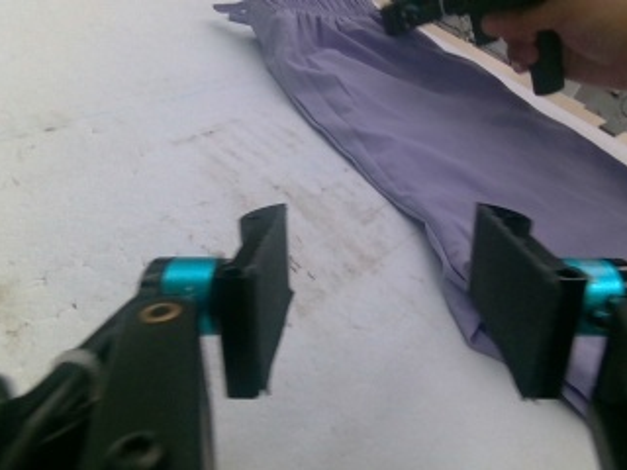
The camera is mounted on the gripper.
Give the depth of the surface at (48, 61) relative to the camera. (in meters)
Roughly 0.258 m from the viewpoint.

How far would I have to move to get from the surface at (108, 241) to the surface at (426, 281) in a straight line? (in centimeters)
That's roughly 13.9 cm.

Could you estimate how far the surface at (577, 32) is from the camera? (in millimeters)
Depth: 281 mm.

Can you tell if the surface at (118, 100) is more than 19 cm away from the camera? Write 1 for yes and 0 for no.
1

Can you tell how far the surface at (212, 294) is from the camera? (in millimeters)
Depth: 79 mm.

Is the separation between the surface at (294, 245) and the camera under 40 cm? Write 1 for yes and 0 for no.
1

